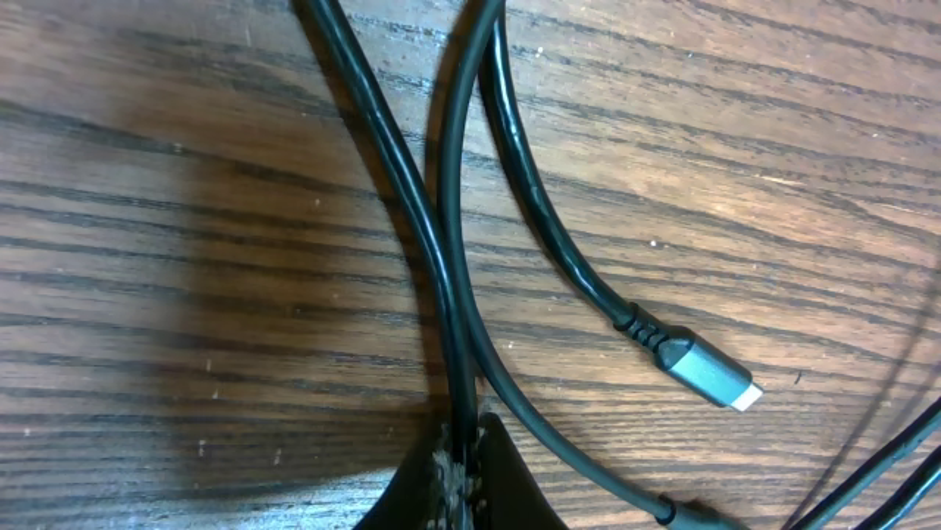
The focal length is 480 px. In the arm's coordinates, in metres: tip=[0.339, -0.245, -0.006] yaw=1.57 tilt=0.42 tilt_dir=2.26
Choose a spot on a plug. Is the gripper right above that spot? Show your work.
Plug: pixel (691, 359)
Going straight down, the gripper lands at: (462, 426)
Offset right in the picture ≈ 0.053 m
Offset up in the picture ≈ 0.010 m
Picture right, in the arm's axes = (cos(yaw), sin(yaw)) = (cos(1.57), sin(1.57)) = (0.001, 1.000)
Picture up, in the arm's axes = (-sin(yaw), cos(yaw)) = (-1.000, 0.001)
Move = offset right · picture right + offset up · picture up = 0.053 · (0.001, 1.000) + 0.010 · (-1.000, 0.001) = (-0.010, 0.053) m
Target = tip + move = (0.339, -0.245) + (-0.010, 0.053) = (0.329, -0.192) m
Length of the move = √((-0.010)² + 0.053²) = 0.054 m
Lined up (within 0.02 m)? 0.054 ≥ 0.02, so no
